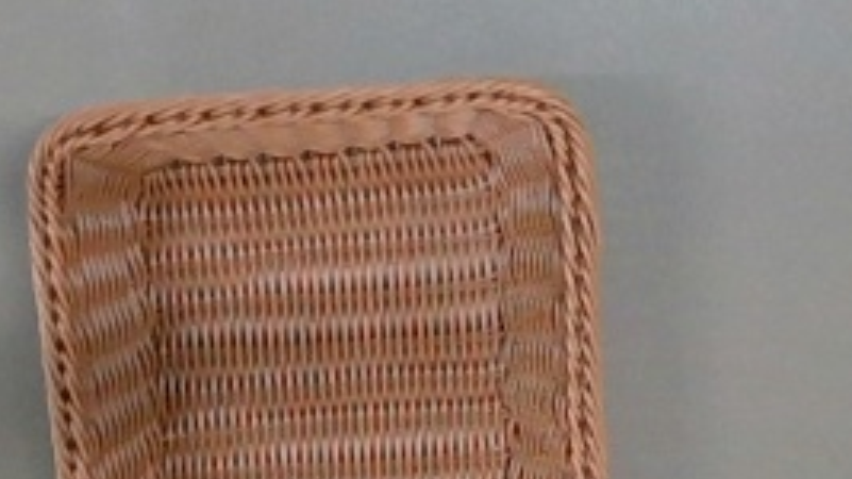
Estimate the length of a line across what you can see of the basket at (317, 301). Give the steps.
True size ~ 24.5 cm
Opposite edges: (60, 473), (601, 437)
Apparent size = sqrt((601 - 60)**2 + (473 - 437)**2) = 542 px
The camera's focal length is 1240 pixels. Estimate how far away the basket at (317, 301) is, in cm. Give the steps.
Distance = focal length * true size / apparent size = 1240 * 24.5 / 542 = 56.1 cm
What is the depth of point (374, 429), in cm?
61.0
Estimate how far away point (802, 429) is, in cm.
61.9
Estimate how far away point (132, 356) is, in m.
0.59
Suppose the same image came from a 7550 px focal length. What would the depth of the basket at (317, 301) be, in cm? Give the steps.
Distance = focal length * true size / apparent size = 7550 * 24.5 / 542 = 341.3 cm
